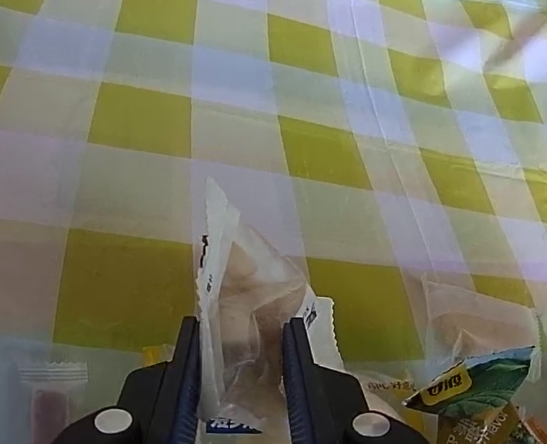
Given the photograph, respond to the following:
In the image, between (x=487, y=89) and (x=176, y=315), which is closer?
(x=176, y=315)

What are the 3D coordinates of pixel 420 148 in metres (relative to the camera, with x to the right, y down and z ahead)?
(0.110, -0.055, 0.343)

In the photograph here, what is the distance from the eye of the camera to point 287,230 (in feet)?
0.800

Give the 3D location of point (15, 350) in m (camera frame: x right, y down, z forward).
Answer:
(-0.096, 0.049, 0.155)

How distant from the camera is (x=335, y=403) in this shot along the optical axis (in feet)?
0.274

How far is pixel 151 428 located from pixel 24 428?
0.100 meters

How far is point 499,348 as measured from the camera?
8.74 inches

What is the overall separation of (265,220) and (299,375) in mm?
153

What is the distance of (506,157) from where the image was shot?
376 mm

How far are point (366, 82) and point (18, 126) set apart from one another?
0.852 ft

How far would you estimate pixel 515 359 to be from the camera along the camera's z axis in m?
0.153

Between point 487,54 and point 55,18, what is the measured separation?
1.313 ft

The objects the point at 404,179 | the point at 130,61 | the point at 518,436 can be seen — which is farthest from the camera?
the point at 404,179

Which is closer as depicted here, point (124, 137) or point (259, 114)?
point (124, 137)

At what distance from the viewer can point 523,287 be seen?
0.290m

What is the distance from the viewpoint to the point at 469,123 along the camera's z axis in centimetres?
38.6

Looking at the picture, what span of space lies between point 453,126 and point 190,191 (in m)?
0.247

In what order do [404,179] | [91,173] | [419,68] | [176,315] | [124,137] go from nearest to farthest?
[176,315]
[91,173]
[124,137]
[404,179]
[419,68]

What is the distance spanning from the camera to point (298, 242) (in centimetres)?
24.1

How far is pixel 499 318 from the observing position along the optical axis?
23.4 cm

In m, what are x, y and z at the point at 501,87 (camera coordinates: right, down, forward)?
(0.228, -0.132, 0.423)

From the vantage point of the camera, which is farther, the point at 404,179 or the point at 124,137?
the point at 404,179

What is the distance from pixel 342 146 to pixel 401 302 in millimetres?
114
